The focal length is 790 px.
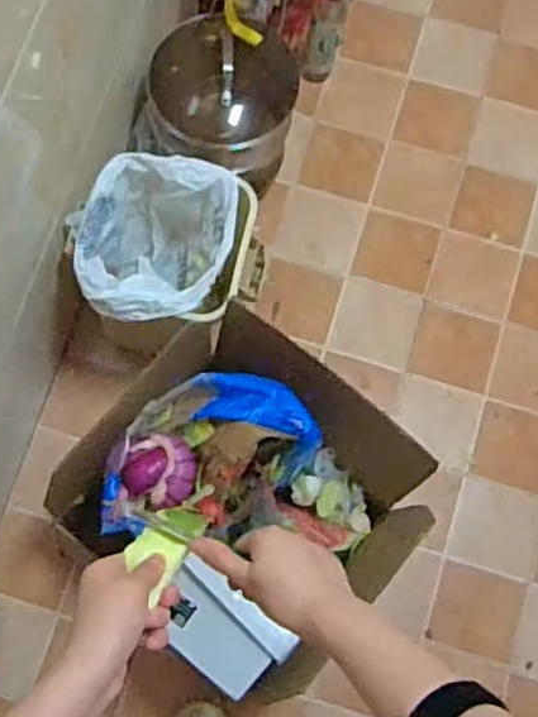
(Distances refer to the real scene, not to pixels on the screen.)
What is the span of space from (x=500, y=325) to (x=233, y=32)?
2.171 ft

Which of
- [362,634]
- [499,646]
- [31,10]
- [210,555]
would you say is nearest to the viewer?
[362,634]

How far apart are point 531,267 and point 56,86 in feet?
2.888

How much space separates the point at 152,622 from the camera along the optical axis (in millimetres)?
495

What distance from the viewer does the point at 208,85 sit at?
1.368m

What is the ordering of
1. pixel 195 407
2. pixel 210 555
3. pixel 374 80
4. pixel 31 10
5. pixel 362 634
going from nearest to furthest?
pixel 362 634 → pixel 210 555 → pixel 31 10 → pixel 195 407 → pixel 374 80

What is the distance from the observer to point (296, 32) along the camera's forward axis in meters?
1.477

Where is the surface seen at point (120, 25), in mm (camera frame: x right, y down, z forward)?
(-223, -485, 1229)

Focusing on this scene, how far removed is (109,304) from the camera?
44.17 inches

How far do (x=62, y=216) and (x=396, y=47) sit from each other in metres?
0.787

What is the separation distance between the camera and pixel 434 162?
5.149 feet

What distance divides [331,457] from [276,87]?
62.5 centimetres

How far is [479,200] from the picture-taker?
1562 millimetres

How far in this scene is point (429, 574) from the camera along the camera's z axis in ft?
4.307

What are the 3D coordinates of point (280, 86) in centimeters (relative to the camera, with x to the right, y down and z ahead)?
(1.3, -44.1, 138.7)

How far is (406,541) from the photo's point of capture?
3.367ft

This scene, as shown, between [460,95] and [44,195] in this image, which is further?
[460,95]

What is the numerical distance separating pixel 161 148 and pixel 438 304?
55.4 centimetres

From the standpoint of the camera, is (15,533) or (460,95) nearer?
(15,533)

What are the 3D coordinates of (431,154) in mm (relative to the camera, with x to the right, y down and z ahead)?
(295, -369, 1571)

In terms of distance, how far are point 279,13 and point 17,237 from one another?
671mm

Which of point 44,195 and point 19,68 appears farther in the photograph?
point 44,195

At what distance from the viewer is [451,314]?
1.458 metres
